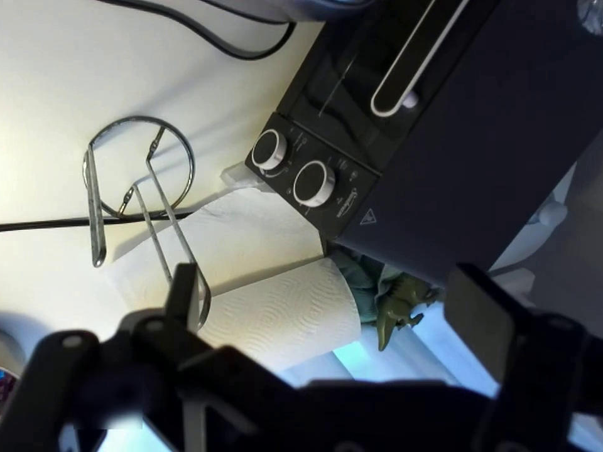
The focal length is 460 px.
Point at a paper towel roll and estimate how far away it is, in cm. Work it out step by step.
Location: (286, 317)
Edges: (263, 280), (293, 364)
Apparent size = sqrt((293 - 263)^2 + (364 - 280)^2) = 89 px
Real size ≈ 11.4 cm
Distance = focal length * real size / apparent size = 460 * 11.4 / 89 = 58.9 cm
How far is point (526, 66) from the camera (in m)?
0.374
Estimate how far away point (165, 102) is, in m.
0.497
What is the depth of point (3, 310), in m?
0.555
